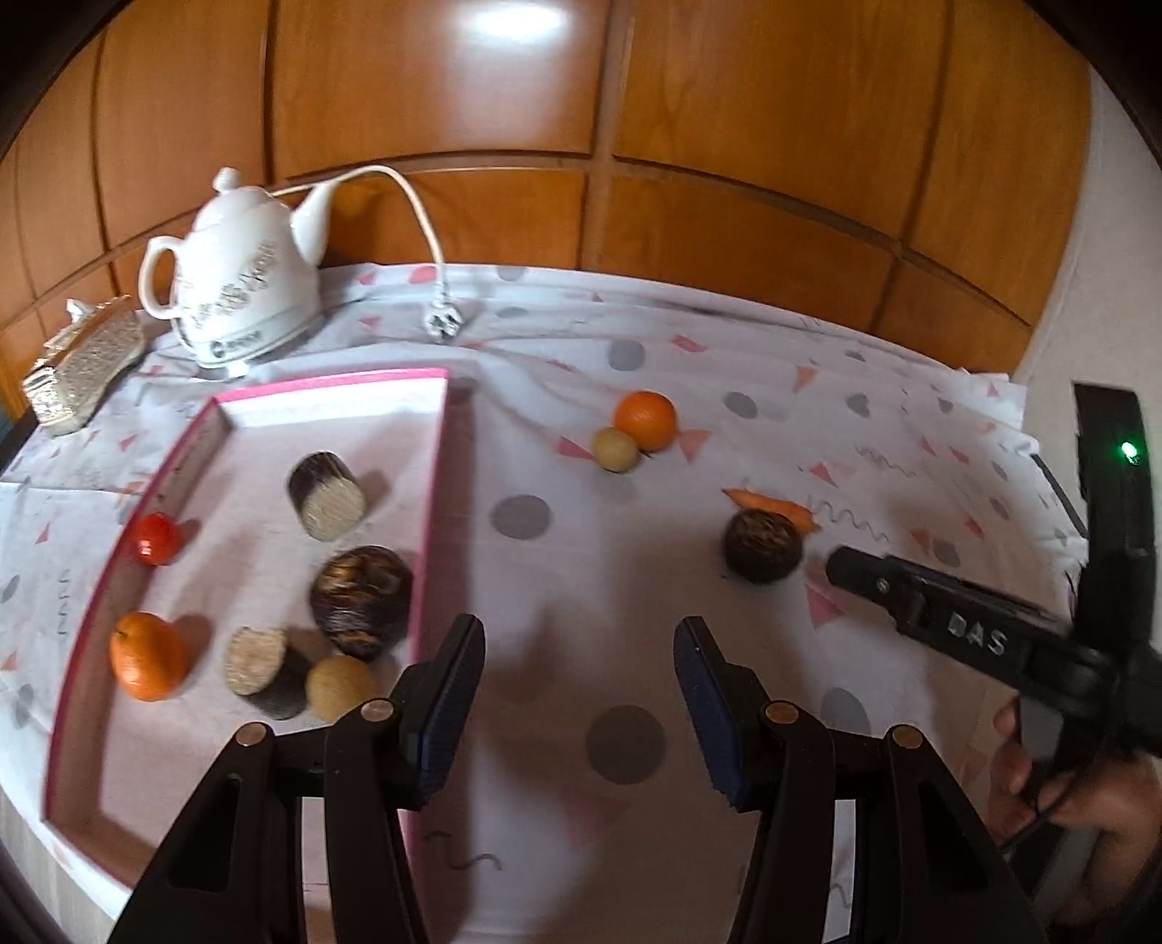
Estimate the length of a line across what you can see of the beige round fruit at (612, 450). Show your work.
Physical span ≈ 2.8 cm
Edges: (592, 441), (638, 461)
Span in the image = √((638 - 592)² + (461 - 441)²) = 50 px
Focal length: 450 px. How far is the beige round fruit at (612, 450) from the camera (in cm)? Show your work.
Distance from the camera = focal length × physical span / span in the image = 450 × 2.8 / 50 = 25.2 cm
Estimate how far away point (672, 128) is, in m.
0.320
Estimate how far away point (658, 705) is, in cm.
16.2
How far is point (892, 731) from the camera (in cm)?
6.2
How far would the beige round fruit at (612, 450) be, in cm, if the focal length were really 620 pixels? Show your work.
Distance from the camera = focal length × physical span / span in the image = 620 × 2.8 / 50 = 34.7 cm
